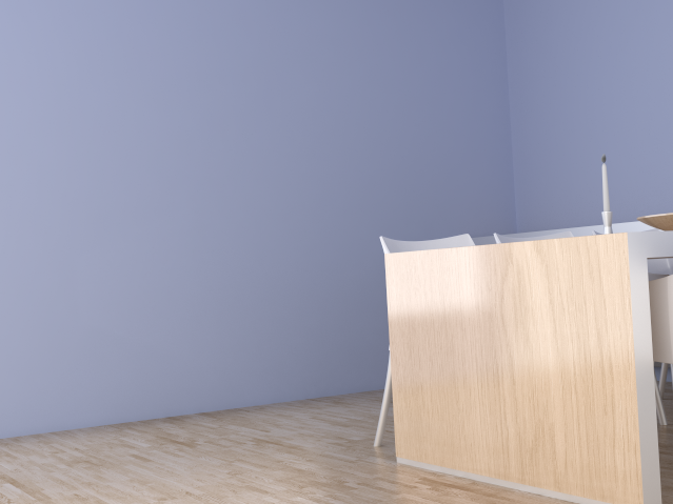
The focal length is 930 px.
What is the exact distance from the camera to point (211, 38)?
482 centimetres

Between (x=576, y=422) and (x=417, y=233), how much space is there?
3.02 m

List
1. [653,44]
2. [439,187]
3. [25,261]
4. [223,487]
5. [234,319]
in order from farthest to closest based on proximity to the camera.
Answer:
[439,187] > [653,44] > [234,319] > [25,261] > [223,487]

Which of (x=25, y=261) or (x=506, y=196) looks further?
(x=506, y=196)

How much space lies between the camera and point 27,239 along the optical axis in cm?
423

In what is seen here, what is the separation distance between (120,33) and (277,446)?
222cm

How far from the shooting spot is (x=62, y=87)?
4.36m

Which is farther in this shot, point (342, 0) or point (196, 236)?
point (342, 0)

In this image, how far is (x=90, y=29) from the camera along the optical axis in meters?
4.45

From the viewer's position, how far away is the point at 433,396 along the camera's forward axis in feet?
10.00

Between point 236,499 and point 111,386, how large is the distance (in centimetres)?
184

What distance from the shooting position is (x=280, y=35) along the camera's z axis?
16.6 ft

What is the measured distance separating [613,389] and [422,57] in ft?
11.5

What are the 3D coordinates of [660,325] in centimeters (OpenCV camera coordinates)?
(85, 19, 253)

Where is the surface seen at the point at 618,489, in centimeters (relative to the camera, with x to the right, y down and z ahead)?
(72, 61, 245)

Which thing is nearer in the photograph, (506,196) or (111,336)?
(111,336)

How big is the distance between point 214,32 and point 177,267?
125cm

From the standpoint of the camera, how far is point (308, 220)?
16.7 feet

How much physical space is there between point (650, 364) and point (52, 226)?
286cm

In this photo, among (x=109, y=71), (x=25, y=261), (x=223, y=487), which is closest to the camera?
(x=223, y=487)

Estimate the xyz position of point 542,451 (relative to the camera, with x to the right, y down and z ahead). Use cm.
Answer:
(58, 56, 266)

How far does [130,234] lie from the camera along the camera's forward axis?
4.51 m

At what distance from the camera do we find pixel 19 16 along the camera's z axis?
168 inches
